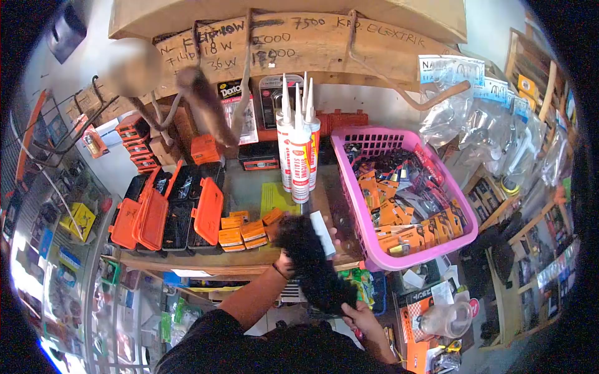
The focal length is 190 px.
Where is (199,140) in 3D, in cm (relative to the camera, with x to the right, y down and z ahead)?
(-29.0, -15.7, 54.0)

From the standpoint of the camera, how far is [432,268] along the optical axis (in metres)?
0.69

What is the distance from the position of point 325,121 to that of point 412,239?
1.500 feet

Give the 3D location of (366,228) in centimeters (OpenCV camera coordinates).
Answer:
(13.2, 6.9, 31.9)

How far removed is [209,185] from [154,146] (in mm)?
286

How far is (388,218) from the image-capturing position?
0.39 metres

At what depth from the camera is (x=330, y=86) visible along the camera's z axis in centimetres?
53.4

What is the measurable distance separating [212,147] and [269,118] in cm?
20.0

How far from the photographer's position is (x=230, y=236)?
403 mm

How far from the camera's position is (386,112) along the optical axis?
584 millimetres

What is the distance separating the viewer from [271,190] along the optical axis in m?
0.76

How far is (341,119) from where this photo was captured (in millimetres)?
609

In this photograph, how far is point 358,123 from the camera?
0.61 metres

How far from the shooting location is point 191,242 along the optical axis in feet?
1.36

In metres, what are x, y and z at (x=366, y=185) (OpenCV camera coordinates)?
(0.175, -0.012, 0.430)

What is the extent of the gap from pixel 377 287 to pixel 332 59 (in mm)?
883

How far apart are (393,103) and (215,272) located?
76.8 centimetres
